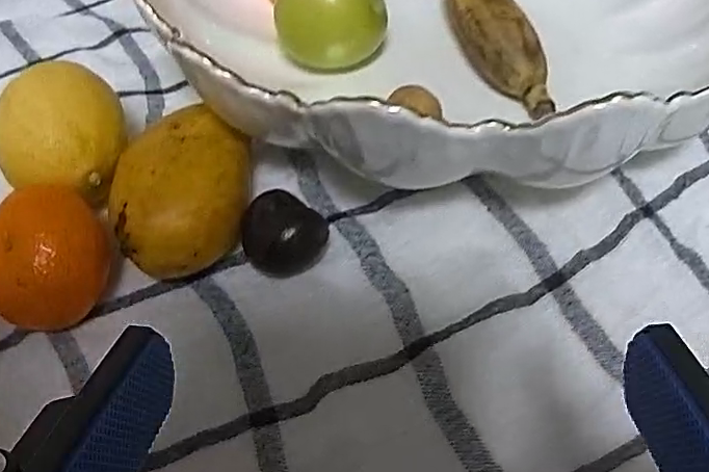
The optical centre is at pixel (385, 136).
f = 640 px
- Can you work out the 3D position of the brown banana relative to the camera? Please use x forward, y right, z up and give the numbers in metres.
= 0.258, 0.041, 0.047
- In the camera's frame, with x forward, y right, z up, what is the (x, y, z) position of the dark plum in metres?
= 0.197, -0.035, -0.025
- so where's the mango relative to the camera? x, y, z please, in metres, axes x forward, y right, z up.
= 0.191, -0.067, -0.012
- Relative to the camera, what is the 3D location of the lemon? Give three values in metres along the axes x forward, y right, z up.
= 0.202, -0.118, 0.009
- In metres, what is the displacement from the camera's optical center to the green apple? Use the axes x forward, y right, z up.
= 0.253, -0.026, 0.056
